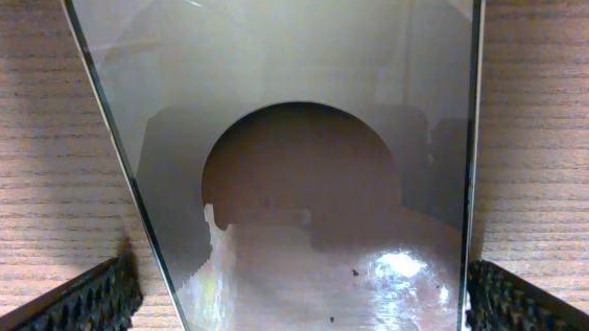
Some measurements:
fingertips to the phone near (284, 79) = 2.2 inches
